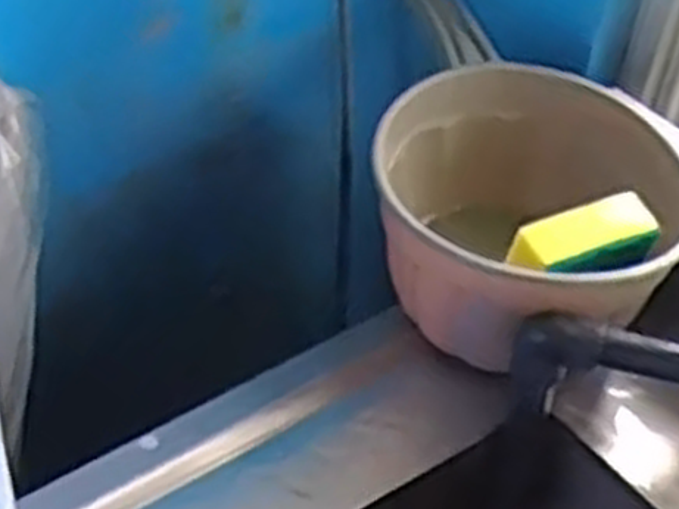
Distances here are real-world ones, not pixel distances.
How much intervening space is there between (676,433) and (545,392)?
0.545ft

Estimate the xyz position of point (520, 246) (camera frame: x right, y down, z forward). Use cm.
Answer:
(9.2, -0.4, 60.9)

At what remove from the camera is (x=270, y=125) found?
2.612 ft

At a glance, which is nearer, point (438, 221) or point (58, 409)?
point (438, 221)

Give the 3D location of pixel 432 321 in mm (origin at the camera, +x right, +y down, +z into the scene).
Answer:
(50, 37, 654)

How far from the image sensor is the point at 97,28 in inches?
25.54

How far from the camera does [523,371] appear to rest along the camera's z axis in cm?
61.5

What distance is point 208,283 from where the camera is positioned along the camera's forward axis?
87.0cm

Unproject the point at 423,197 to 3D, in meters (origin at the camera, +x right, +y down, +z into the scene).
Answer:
(0.050, -0.035, 0.715)

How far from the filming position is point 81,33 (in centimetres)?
64.3

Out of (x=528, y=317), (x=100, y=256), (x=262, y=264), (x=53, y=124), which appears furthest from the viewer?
(x=262, y=264)

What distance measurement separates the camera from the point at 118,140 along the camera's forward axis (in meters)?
0.733

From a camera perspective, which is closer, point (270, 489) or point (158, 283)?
point (270, 489)

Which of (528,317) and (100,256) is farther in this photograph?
(100,256)

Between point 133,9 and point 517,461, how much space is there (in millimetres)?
336

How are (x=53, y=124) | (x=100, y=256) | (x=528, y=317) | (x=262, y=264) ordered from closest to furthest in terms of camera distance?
(x=528, y=317)
(x=53, y=124)
(x=100, y=256)
(x=262, y=264)

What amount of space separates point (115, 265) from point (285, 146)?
14.7 centimetres

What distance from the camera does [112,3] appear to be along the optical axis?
2.109ft

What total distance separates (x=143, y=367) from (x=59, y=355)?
9.1cm

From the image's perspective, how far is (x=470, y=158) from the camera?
28.57 inches

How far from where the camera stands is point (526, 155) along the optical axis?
2.387 feet

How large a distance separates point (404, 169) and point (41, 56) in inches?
8.81

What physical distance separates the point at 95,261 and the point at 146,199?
2.16 inches
